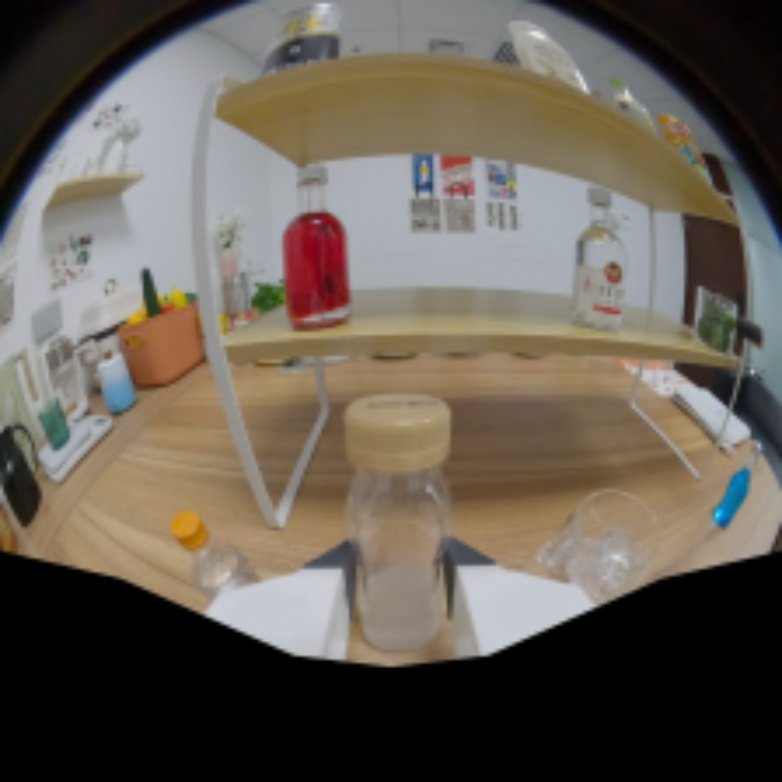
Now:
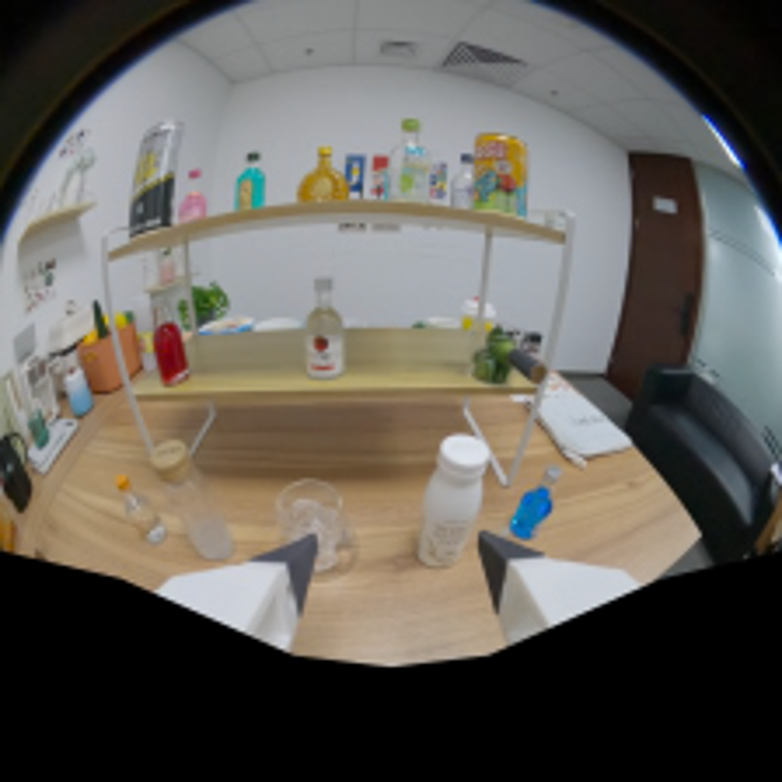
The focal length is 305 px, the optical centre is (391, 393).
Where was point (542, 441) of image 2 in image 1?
[698, 434]
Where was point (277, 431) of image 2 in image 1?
hidden
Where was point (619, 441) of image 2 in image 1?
[744, 431]
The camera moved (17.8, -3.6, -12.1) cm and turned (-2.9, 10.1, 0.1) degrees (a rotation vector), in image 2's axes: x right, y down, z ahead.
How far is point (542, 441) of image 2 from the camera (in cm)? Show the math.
Same point in image 1: (698, 434)
Lens distortion: too large to triangulate
Estimated depth ≈ 48.5 cm
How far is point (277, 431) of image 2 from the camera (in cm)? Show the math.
Same point in image 1: hidden, so can't triangulate
Estimated depth ≈ 48.4 cm
